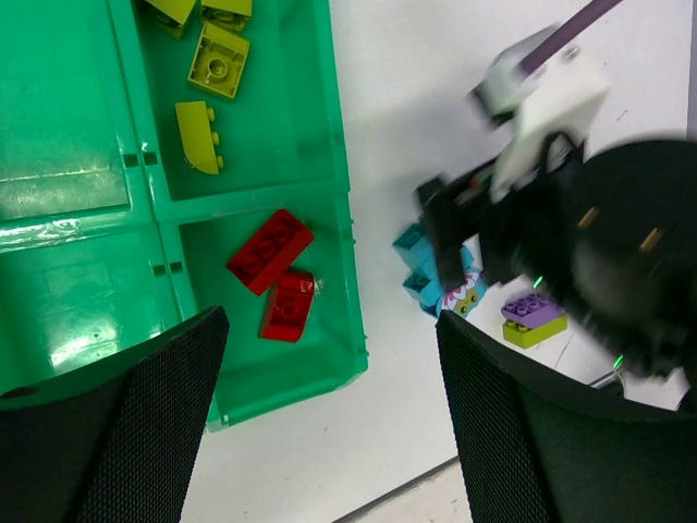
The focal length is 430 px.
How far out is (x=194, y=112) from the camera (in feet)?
0.905

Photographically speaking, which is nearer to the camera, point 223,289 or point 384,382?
point 223,289

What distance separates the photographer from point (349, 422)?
0.421 metres

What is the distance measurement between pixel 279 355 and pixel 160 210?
179 mm

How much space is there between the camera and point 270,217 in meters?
0.340

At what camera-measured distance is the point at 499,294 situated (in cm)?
46.4

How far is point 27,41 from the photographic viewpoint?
0.261m

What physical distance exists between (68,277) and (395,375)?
29.9 centimetres

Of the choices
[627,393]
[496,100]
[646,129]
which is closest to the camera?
[496,100]

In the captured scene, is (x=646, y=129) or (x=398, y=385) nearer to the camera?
(x=398, y=385)

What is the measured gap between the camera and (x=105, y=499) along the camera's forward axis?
0.256 ft

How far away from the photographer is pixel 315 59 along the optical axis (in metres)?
0.267

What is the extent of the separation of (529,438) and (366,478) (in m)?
0.416

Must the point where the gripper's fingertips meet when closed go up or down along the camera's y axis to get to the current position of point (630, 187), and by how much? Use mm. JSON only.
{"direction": "up", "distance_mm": 45}

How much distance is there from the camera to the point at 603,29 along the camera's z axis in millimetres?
445

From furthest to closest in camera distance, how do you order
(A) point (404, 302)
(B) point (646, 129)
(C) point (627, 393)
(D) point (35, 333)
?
(C) point (627, 393)
(B) point (646, 129)
(A) point (404, 302)
(D) point (35, 333)

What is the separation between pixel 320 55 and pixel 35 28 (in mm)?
178

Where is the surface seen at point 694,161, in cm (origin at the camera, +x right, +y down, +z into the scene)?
(11.8, -3.5, 14.3)

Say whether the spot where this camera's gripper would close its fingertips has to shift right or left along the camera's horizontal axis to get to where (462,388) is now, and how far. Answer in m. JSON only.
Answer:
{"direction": "right", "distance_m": 0.038}

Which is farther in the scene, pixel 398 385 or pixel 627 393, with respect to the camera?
pixel 627 393

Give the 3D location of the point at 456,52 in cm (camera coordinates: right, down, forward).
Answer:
(10.0, -19.2, 38.4)

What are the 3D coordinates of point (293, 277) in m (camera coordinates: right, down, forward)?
(-0.043, 0.011, 0.343)

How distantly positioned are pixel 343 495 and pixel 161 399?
0.397m

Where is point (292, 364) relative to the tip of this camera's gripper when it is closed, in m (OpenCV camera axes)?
(-0.041, 0.069, 0.218)

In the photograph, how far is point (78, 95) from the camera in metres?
0.276

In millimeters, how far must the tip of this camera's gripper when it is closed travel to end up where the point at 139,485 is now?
76

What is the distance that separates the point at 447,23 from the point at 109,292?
357mm
